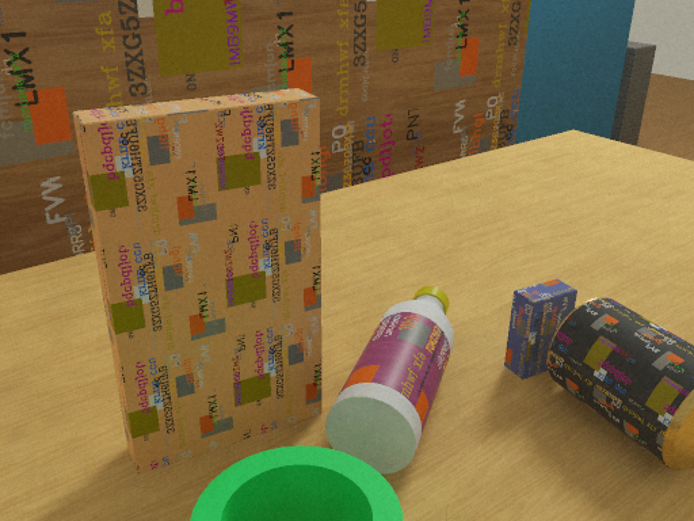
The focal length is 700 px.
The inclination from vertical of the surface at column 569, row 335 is 34 degrees.
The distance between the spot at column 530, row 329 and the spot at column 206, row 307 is 242 mm.
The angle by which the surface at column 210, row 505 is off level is 0 degrees.
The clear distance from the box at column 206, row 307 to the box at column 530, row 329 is 155 mm.
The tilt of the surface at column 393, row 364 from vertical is 83 degrees.
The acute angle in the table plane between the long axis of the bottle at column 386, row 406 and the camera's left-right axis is 72 degrees.
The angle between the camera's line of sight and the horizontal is 26 degrees.
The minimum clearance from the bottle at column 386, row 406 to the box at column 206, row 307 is 19 mm.
